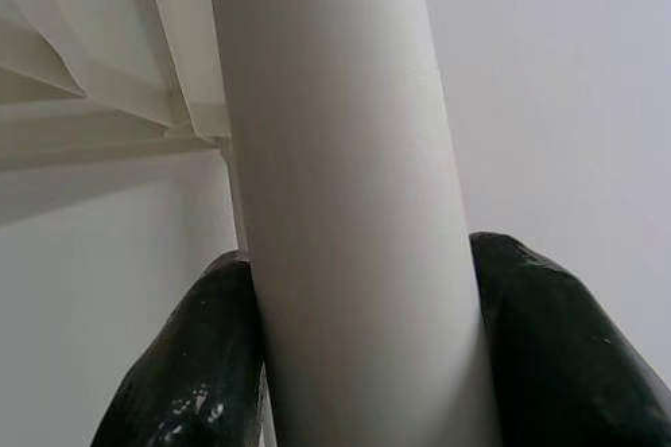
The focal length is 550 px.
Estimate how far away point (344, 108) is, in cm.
7.0
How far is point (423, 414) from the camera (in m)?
0.066
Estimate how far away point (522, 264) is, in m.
0.073
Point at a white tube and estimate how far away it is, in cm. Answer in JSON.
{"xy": [353, 205], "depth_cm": 6.9}
